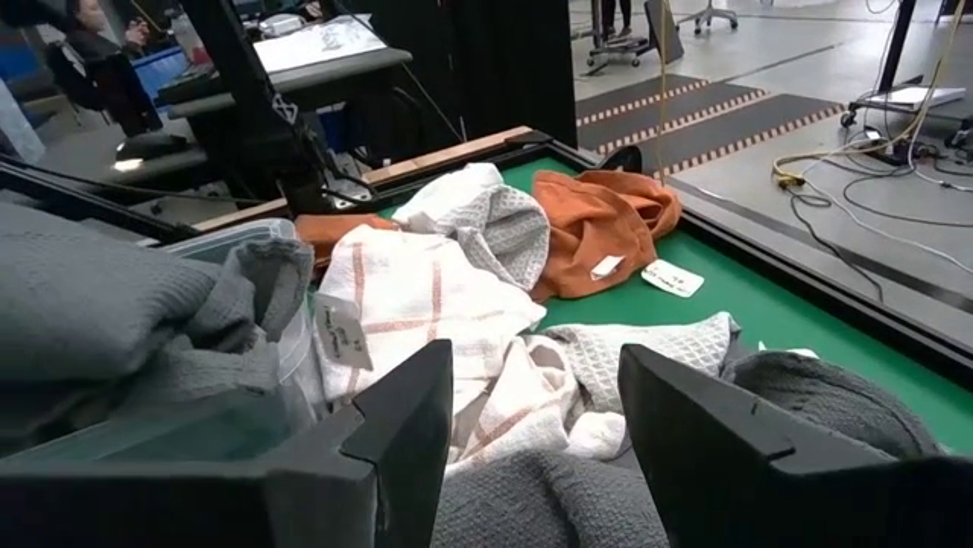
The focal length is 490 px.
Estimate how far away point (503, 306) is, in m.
0.343
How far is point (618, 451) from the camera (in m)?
0.250
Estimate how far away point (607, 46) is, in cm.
471.1
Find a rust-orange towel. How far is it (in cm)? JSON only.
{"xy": [613, 210], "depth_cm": 48.6}
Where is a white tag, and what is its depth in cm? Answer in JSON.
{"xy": [663, 274], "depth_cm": 46.8}
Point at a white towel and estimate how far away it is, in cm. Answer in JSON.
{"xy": [467, 207], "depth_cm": 46.4}
